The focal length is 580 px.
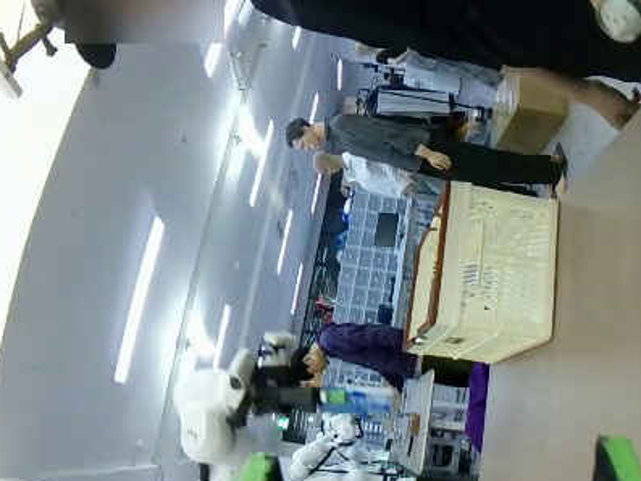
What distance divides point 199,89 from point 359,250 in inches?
98.71

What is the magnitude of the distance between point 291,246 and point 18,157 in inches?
147.14

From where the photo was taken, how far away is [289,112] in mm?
5267

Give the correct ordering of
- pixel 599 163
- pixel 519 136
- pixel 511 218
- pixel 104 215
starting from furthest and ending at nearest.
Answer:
pixel 519 136, pixel 104 215, pixel 511 218, pixel 599 163

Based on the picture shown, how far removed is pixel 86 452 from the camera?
9.133 ft

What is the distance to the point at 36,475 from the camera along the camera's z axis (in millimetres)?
2307

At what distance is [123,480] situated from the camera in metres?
3.245

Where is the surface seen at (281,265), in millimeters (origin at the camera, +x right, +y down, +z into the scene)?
(-388, 245, 5769)

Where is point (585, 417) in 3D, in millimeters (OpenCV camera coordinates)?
(348, 235, 690)

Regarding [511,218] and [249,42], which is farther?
[249,42]

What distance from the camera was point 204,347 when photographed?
14.537ft

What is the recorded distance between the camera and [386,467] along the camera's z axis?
3.083 metres

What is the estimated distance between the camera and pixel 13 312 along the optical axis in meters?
2.139

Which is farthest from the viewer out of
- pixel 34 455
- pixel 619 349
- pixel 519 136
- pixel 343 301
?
pixel 343 301

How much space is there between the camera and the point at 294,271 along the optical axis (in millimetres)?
5917

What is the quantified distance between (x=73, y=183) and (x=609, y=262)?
2.332 m

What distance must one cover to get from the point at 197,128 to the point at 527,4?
326.1cm

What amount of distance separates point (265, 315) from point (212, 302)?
50.93 inches

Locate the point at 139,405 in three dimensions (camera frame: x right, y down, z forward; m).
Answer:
(-1.155, 1.016, 3.441)

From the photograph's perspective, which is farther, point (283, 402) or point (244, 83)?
point (244, 83)

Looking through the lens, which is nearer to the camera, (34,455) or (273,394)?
(273,394)

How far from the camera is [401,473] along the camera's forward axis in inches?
112.12

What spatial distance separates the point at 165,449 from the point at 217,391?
3.254 meters
